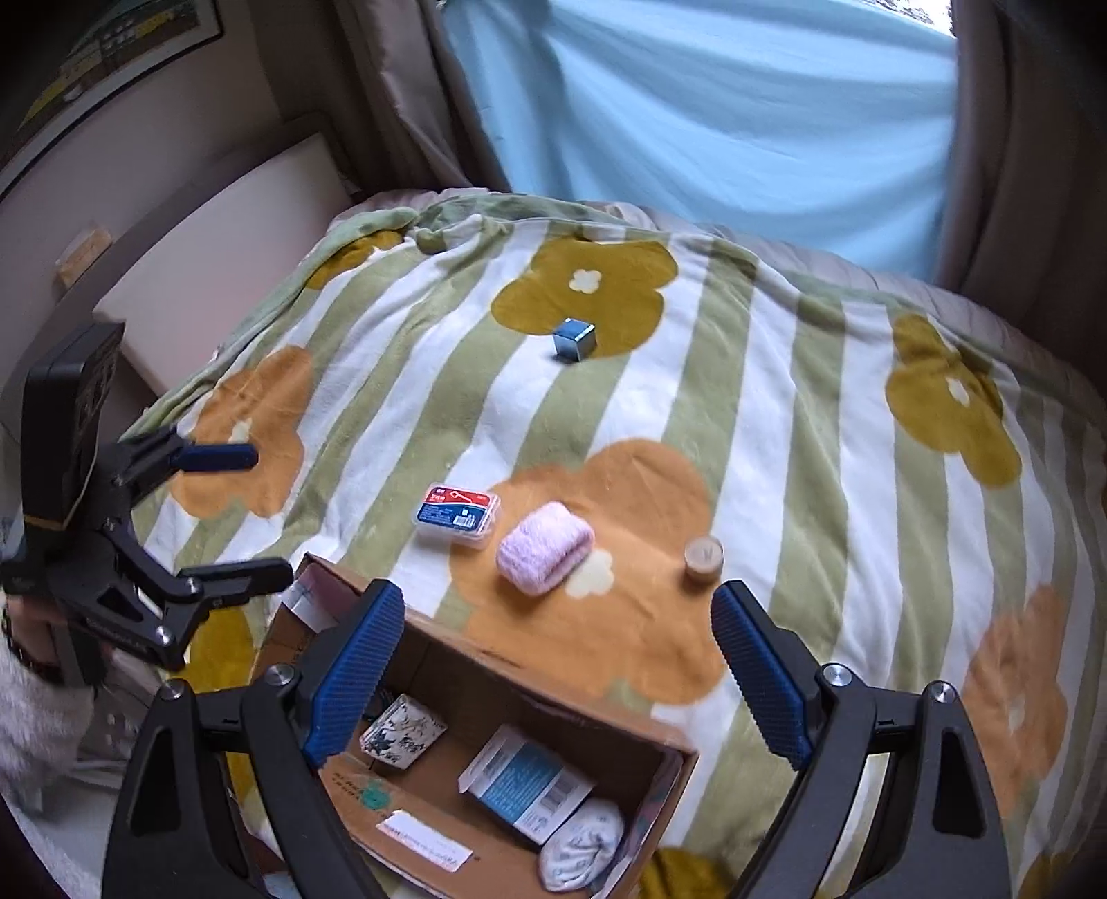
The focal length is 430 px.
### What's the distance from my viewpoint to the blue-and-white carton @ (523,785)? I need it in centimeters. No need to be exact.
25 cm

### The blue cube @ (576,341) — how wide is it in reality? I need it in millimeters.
52 mm

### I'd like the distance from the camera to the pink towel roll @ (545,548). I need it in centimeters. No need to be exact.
33 cm

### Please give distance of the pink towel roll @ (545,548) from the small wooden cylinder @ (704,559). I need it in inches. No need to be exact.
5 in

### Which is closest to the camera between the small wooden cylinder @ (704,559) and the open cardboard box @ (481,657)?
the open cardboard box

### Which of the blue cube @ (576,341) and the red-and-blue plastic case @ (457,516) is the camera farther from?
the blue cube

